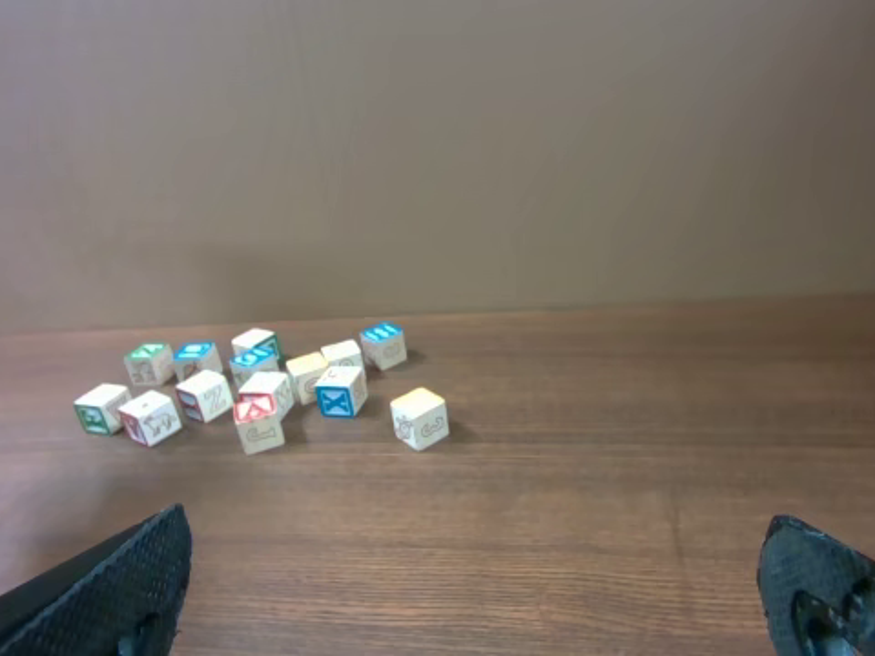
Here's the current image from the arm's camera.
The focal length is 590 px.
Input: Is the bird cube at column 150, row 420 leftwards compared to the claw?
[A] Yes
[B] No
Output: [A]
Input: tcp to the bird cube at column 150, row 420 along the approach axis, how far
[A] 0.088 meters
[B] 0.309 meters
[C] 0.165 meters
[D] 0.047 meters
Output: [B]
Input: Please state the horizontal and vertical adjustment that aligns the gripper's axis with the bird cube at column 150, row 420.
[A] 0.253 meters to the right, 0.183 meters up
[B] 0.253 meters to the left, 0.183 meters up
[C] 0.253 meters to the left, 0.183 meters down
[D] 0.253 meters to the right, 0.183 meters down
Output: [C]
